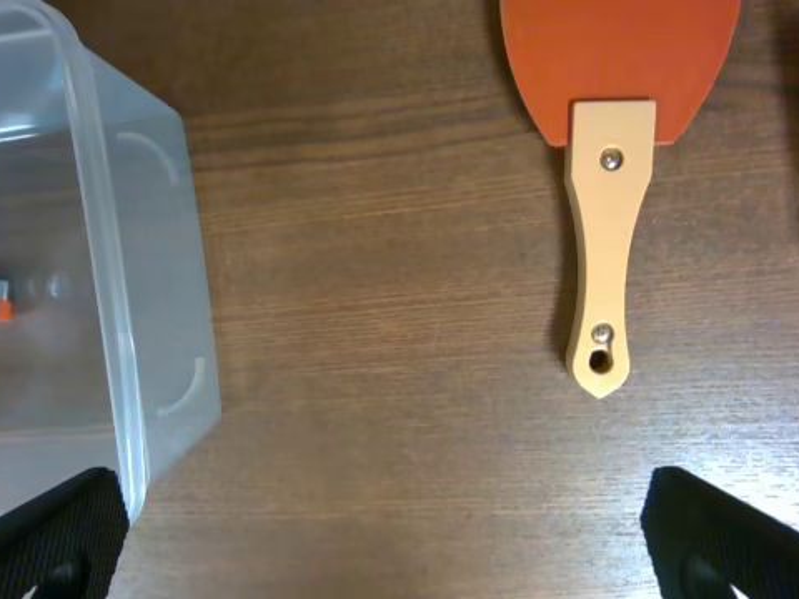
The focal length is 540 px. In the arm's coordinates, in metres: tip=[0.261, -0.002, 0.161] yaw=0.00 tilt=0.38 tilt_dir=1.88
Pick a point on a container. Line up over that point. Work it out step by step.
Container: at (20, 175)
Going straight down, the gripper lands at: (420, 344)
Gap right in the image ≈ -0.214 m
Gap up in the image ≈ 0.086 m
Image right, in the arm's axes = (cos(yaw), sin(yaw)) = (cos(0.00), sin(0.00)) = (1.000, 0.000)
Image up, in the arm's axes = (-sin(yaw), cos(yaw)) = (0.000, 1.000)
Move = gap right * image right + gap up * image up = -0.214 * (1.000, 0.000) + 0.086 * (0.000, 1.000) = (-0.214, 0.086) m
New position = tip + move = (0.261, -0.002) + (-0.214, 0.086) = (0.047, 0.084) m
Length of the move = sqrt((-0.214)^2 + 0.086^2) = 0.231 m
Lined up before moving (within 0.02 m)? 0.231 >= 0.02, so no
